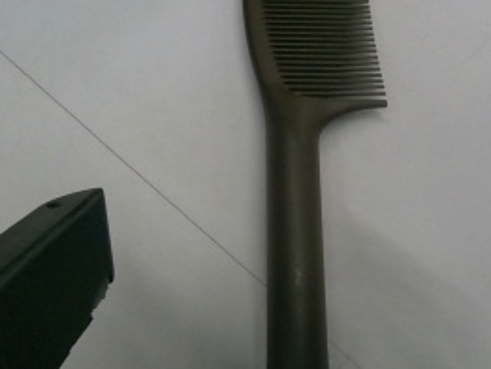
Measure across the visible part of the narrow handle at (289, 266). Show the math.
Real size ≈ 1.7 cm
Edges: (269, 266), (322, 266)
Size in pixels = 322 − 269 = 53 px
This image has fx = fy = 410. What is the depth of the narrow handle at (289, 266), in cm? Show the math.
Distance = focal length × real size ÷ size in pixels = 410 × 1.7 ÷ 53 = 13.2 cm
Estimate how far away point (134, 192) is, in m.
0.15
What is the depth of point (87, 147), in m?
0.16
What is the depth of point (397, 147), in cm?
15.3
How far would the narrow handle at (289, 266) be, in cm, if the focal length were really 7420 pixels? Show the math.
Distance = focal length × real size ÷ size in pixels = 7420 × 1.7 ÷ 53 = 238.0 cm
